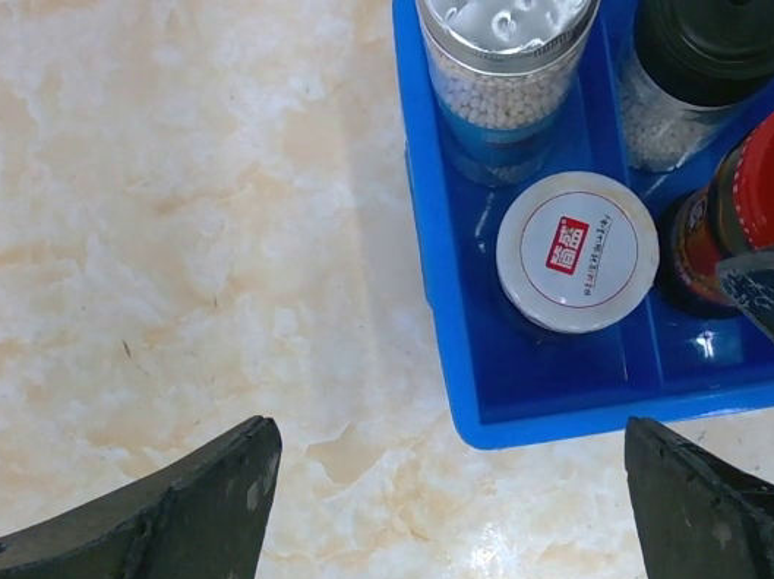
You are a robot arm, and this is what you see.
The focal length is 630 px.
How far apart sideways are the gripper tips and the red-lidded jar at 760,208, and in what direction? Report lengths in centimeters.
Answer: 9.8 cm right
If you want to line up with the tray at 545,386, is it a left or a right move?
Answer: Right
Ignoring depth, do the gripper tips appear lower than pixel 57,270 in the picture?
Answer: Yes
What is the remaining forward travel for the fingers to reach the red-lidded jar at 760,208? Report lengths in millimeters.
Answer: 80 mm
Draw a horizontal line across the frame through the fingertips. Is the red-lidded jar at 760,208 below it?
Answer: No
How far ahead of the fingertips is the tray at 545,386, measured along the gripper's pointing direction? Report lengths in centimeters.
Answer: 12.0 cm
